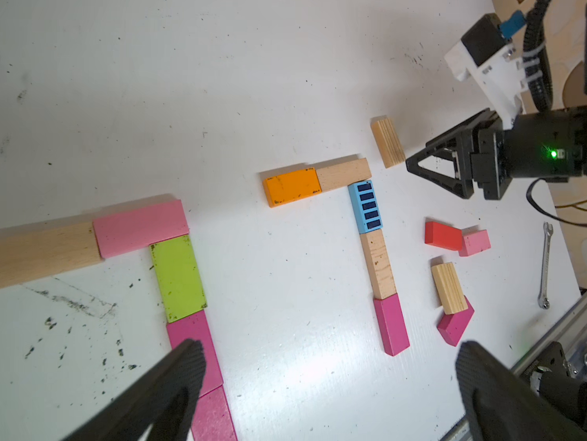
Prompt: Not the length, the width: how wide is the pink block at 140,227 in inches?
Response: Close to 1.2 inches.

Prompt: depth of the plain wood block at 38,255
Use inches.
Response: Its depth is about 7.1 inches.

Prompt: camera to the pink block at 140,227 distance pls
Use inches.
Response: 8.2 inches.

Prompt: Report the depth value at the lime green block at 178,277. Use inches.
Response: About 8.4 inches.

